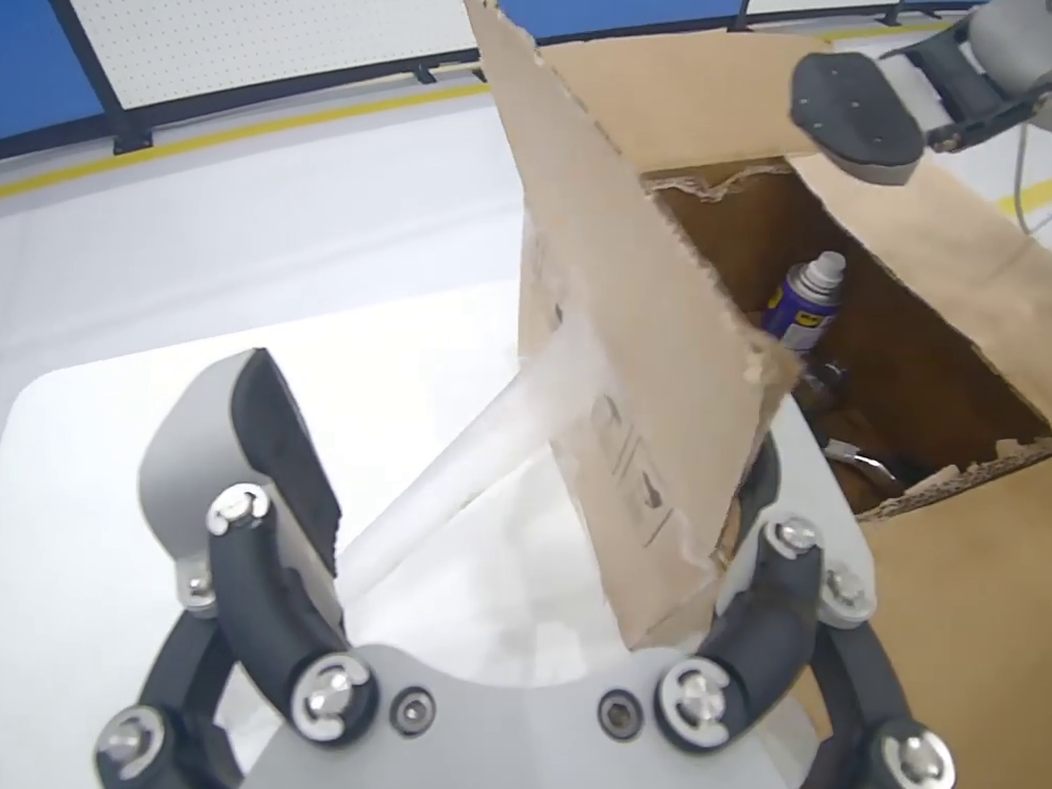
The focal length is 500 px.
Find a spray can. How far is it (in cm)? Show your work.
Position in the image: (808, 298)
Opposite edges: (782, 283), (836, 314)
Size in the image = sqrt((836 - 782)^2 + (314 - 283)^2) = 62 px
Physical size: about 4.1 cm
Depth = focal length * physical size / size in the image = 500 * 4.1 / 62 = 33.1 cm
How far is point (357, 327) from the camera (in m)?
0.446
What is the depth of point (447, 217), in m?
1.544
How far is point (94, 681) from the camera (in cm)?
27.2
